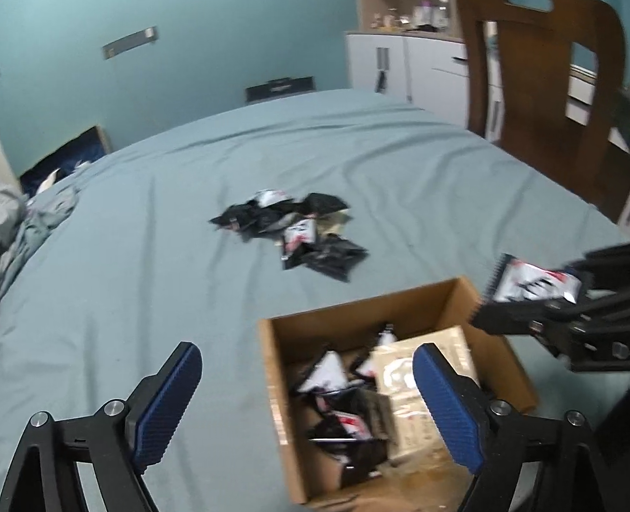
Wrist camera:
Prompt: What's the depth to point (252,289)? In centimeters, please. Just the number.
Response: 33

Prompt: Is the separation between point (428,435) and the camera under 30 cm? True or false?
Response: true

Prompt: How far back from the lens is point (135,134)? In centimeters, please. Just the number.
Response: 145

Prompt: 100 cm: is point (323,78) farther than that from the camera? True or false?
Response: true

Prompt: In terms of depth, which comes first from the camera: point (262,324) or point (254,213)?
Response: point (262,324)

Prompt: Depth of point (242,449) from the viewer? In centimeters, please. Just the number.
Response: 20

